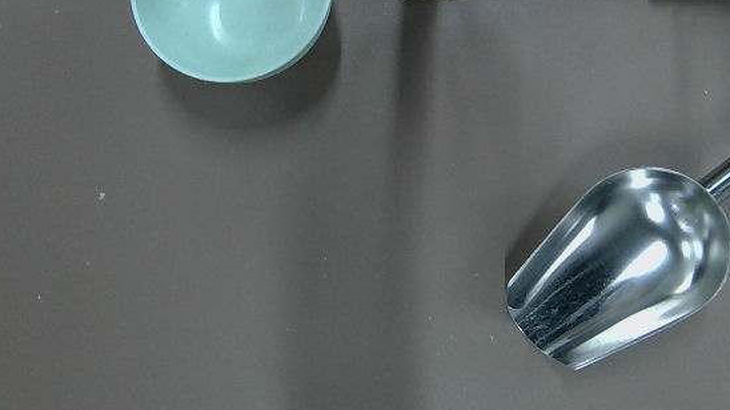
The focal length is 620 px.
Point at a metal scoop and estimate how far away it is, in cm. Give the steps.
Position in the image: (637, 256)
Opposite edges: (655, 168), (717, 292)
Apparent size = √((717 - 655)² + (292 - 168)²) = 139 px
Physical size ≈ 8.3 cm
Distance from the camera = focal length · physical size / apparent size = 620 · 8.3 / 139 = 37.0 cm
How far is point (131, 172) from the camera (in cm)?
44.8
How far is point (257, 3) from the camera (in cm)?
45.1
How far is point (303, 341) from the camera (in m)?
0.426
